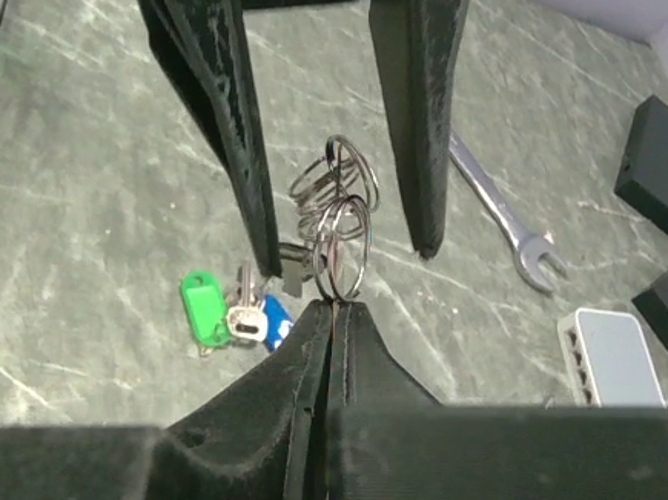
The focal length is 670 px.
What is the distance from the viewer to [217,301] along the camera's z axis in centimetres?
40.2

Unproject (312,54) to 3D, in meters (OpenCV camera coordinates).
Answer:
(-0.017, -0.161, 0.546)

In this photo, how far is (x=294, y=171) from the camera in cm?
48.0

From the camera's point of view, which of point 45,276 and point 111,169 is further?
point 111,169

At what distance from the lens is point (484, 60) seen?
2.115 ft

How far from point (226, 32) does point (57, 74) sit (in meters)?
0.35

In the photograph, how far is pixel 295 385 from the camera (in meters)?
0.10

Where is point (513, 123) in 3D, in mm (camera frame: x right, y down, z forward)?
(169, -119, 618)

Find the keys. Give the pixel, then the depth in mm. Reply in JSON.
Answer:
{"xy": [234, 315], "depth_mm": 402}

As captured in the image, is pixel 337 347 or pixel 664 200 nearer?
pixel 337 347

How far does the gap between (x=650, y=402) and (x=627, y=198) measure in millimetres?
222

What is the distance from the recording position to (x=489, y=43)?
2.179ft

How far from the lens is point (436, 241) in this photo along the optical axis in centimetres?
14.9

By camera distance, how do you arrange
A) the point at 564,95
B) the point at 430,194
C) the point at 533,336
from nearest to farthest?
the point at 430,194 < the point at 533,336 < the point at 564,95

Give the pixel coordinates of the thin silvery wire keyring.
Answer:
(332, 215)

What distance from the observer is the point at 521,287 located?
0.52 meters

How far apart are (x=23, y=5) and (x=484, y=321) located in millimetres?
387

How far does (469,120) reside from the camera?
1.938ft

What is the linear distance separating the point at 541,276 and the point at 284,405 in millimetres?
473
